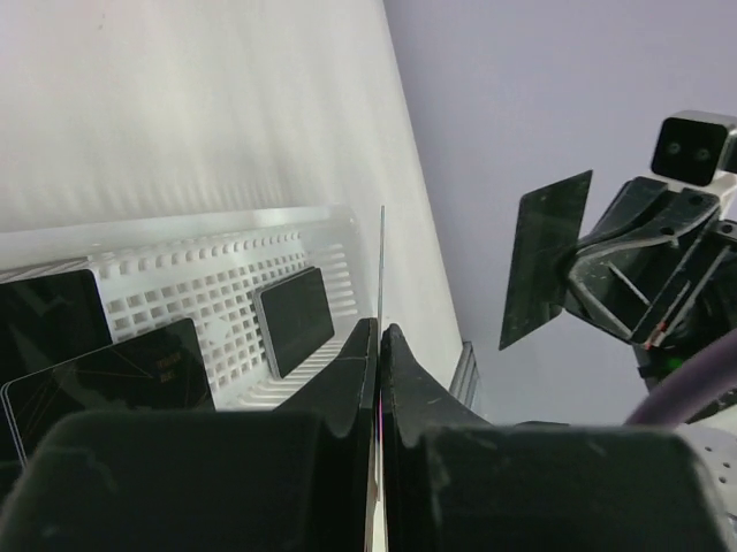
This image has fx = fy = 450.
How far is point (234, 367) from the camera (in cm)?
24.1
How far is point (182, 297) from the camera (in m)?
0.216
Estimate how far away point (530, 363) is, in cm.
83.2
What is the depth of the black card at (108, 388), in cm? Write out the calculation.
True size ~ 8.3 cm
Endpoints: (8, 417), (203, 362)
Size in the image = sqrt((203 - 8)**2 + (417 - 362)**2) = 203 px
Distance = focal length * true size / size in the image = 450 * 8.3 / 203 = 18.4 cm
